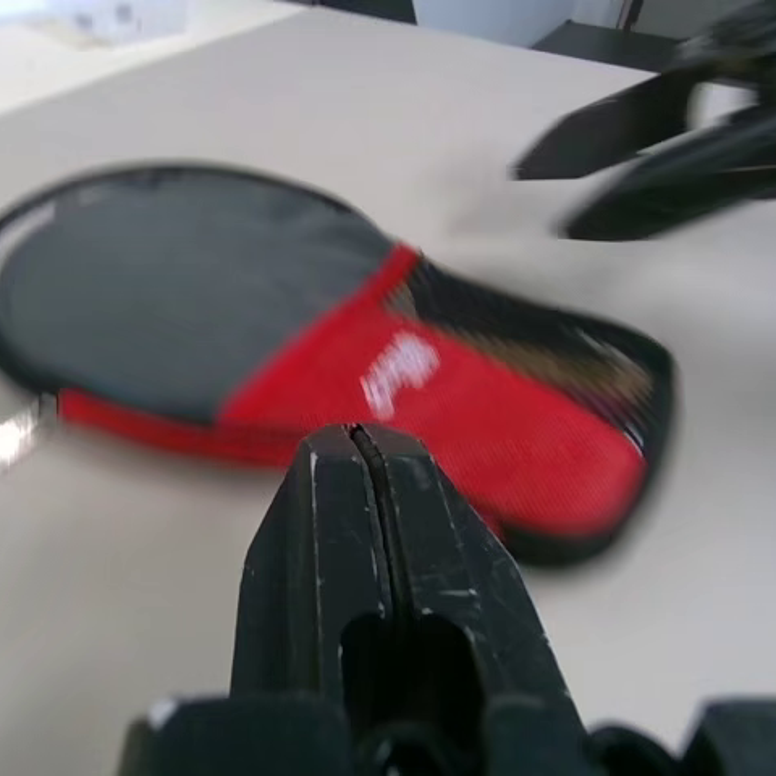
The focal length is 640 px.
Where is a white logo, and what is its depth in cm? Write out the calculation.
Pixel: (408, 362)
Endpoints: (376, 358), (411, 387)
Apparent size = √((411 − 376)² + (387 − 358)²) = 45 px
Real size ≈ 1.6 cm
Depth = focal length × real size ÷ apparent size = 640 × 1.6 ÷ 45 = 22.8 cm
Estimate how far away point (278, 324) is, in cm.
24.3
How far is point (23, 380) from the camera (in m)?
0.221
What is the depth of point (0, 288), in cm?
25.0
